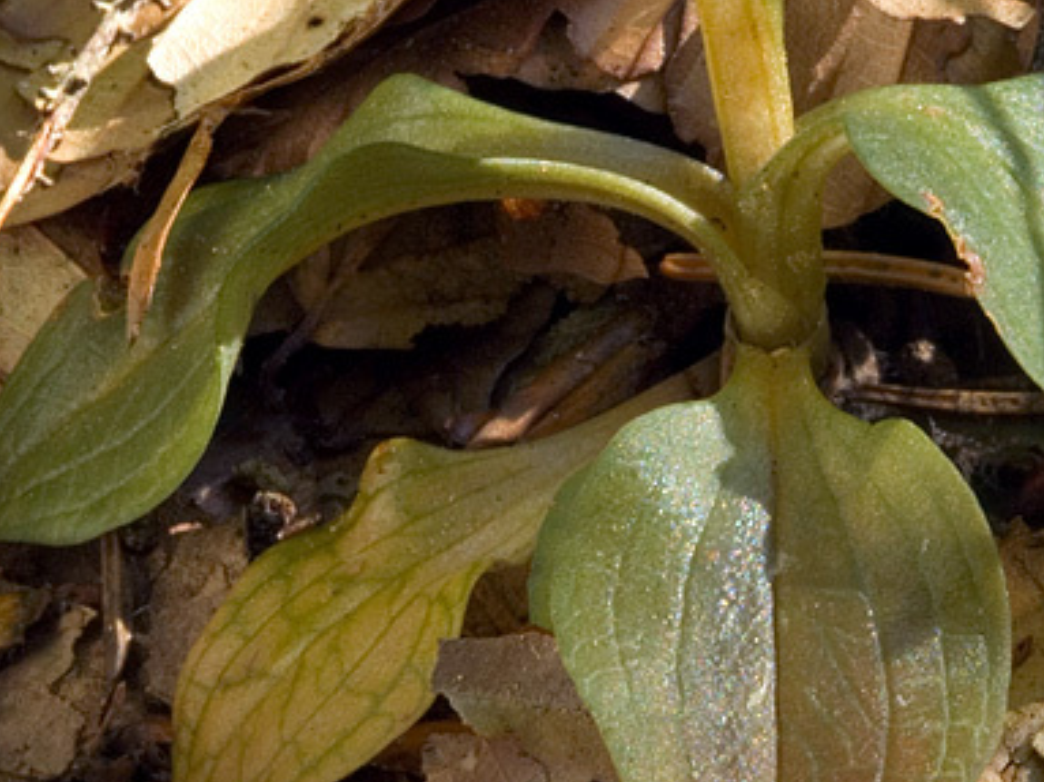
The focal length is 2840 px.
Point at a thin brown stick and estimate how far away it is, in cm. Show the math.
Position in the image: (849, 271)
Endpoints: (661, 262), (971, 279)
Apparent size = sqrt((971 - 661)^2 + (279 - 262)^2) = 310 px
Real size ≈ 2.4 cm
Depth = focal length * real size / apparent size = 2840 * 2.4 / 310 = 22.0 cm
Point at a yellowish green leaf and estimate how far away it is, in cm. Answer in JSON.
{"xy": [783, 668], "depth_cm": 19.0}
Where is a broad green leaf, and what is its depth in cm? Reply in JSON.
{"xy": [211, 287], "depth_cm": 21.9}
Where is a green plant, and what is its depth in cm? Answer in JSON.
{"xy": [718, 508], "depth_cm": 19.7}
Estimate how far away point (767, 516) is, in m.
0.198
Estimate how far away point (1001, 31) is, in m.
0.218
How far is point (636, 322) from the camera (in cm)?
23.4
